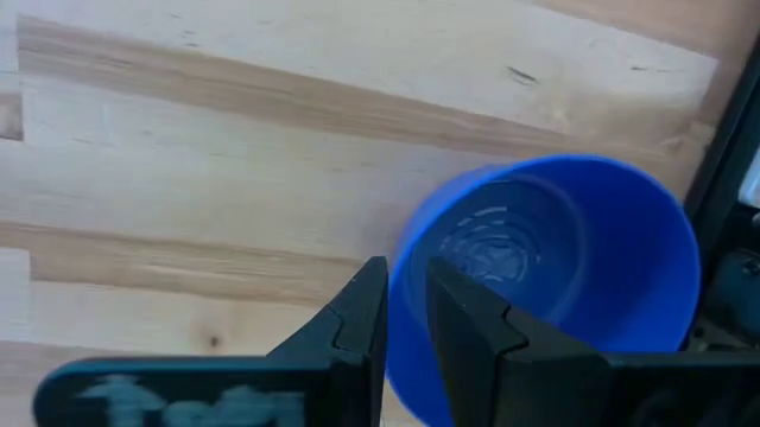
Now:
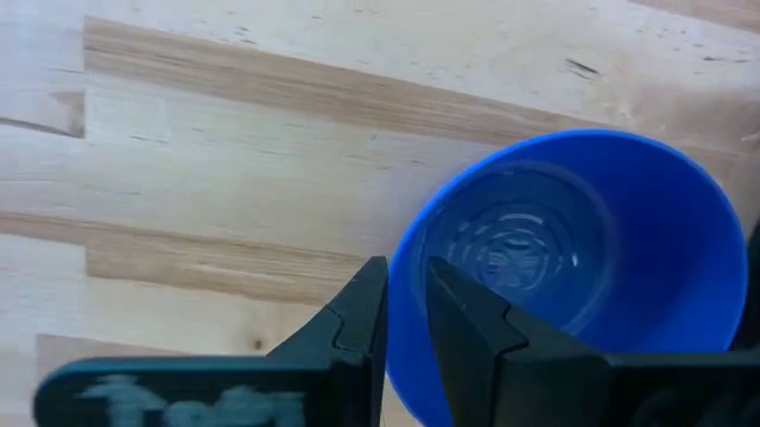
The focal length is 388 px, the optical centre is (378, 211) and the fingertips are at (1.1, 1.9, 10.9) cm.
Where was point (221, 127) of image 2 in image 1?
[169, 130]
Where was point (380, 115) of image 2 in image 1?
[331, 119]
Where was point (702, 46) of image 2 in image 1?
[628, 56]
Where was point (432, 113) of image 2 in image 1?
[382, 117]
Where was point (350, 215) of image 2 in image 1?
[306, 215]
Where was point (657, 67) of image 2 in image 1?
[588, 75]
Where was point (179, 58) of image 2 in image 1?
[122, 61]
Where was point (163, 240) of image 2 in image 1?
[112, 242]
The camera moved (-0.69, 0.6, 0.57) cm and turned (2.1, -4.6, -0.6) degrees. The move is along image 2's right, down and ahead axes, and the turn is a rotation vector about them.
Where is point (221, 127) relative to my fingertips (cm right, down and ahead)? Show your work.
Same point in image 1: (169, 130)
Lens distortion: small
Without the rotation = (169, 130) rotated by (-2.1, 4.6, 0.6) degrees = (210, 146)
Disparity in y = 146 - 127 = 19 px
Pixels from centre = 146 - 211 = -65 px
Depth = (focal length × move down - pixels from centre × move ahead) / disparity = (388 × 0.6 - (-65) × 0.57) / 19 = (232.8 - (-37.05)) / 19 = 269.85 / 19 = 14.2 cm
Right of the camera = (x - centre x) × depth / focal length = (221 - 378) × 14.2 / 388 = -5.7 cm
Down from the camera = (y - centre y) × depth / focal length = (127 - 211) × 14.2 / 388 = -3.1 cm
Offset = (right, down, depth) - fingertips = (-5.7, -3.1, 14.2) - (1.1, 1.9, 10.9) = (-6.8, -5.0, 3.3) cm
Would closing now pinch that exact spot? no
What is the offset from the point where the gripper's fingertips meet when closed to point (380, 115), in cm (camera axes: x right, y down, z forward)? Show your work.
Same point in image 1: (331, 119)
Lens distortion: small
Without the rotation = (331, 119) rotated by (-2.1, 4.6, 0.6) degrees = (363, 134)
Disparity in y = 134 - 115 = 19 px
Pixels from centre = 134 - 211 = -77 px
Depth = (focal length × move down - pixels from centre × move ahead) / disparity = (388 × 0.6 - (-77) × 0.57) / 19 = (232.8 - (-43.89)) / 19 = 276.69 / 19 = 14.6 cm
Right of the camera = (x - centre x) × depth / focal length = (380 - 378) × 14.6 / 388 = 0.1 cm
Down from the camera = (y - centre y) × depth / focal length = (115 - 211) × 14.6 / 388 = -3.6 cm
Offset = (right, down, depth) - fingertips = (0.1, -3.6, 14.6) - (1.1, 1.9, 10.9) = (-1.0, -5.5, 3.7) cm
Would closing now pinch that exact spot? no
